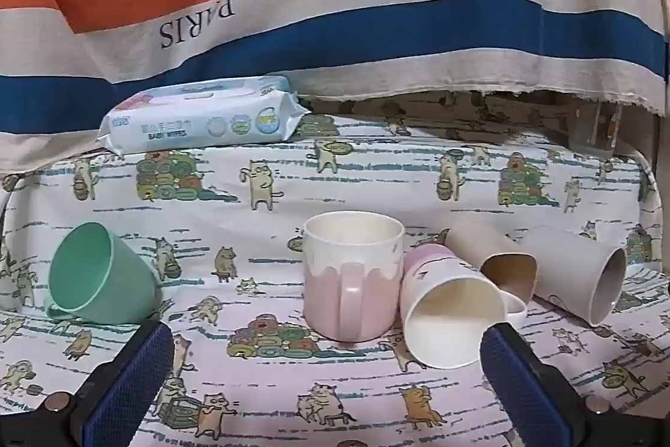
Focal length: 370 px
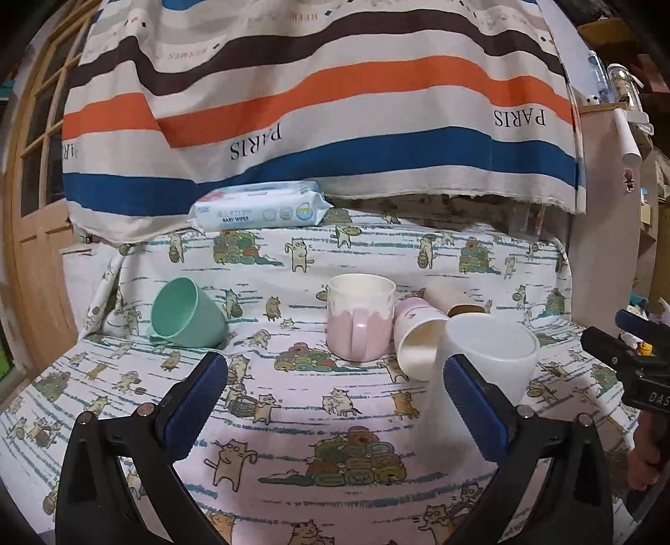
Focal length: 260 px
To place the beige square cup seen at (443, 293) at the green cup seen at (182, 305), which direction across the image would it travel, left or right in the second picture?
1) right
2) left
2)

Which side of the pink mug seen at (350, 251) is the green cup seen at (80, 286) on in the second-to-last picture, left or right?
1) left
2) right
1)

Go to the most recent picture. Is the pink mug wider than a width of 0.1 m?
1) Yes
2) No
2)

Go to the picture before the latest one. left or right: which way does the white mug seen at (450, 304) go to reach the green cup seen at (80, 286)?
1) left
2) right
1)

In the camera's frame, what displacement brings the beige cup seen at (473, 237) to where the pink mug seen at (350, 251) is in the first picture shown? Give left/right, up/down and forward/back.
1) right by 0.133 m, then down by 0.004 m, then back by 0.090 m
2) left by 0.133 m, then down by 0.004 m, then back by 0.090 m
2)

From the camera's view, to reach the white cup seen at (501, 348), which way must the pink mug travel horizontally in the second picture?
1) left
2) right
2)

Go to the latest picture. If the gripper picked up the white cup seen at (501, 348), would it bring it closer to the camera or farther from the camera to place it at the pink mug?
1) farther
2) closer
1)

